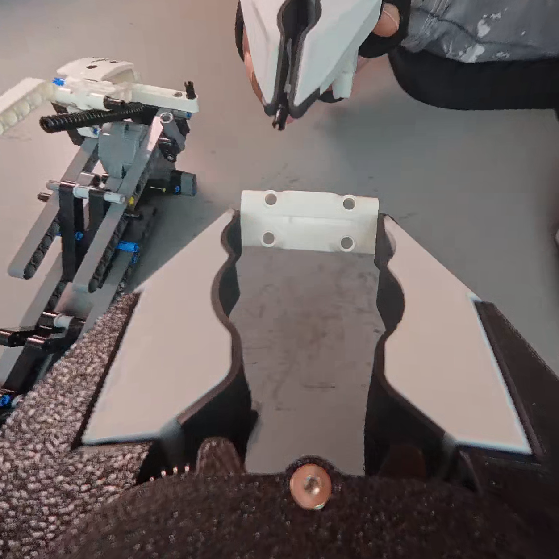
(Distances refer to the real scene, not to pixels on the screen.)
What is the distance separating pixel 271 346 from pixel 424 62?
0.885 ft

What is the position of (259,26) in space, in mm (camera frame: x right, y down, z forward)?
(-7, -105, 141)

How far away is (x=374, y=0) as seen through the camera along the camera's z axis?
0.454ft

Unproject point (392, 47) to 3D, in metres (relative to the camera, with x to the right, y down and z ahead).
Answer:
(0.059, -0.121, 0.172)

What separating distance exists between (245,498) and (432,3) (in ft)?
1.04

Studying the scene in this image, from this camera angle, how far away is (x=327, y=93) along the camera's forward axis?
25.5 centimetres

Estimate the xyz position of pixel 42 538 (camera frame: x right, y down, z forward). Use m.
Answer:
(-0.032, 0.035, 0.055)

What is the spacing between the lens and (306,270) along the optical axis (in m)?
0.22

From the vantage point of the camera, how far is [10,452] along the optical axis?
0.07m

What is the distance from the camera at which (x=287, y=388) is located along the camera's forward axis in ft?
0.62

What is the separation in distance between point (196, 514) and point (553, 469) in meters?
0.06

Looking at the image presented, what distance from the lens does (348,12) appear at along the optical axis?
135 millimetres

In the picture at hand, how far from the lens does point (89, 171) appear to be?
0.676 ft

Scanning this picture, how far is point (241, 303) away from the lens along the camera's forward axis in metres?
0.21

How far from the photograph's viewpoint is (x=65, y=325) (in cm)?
19.7
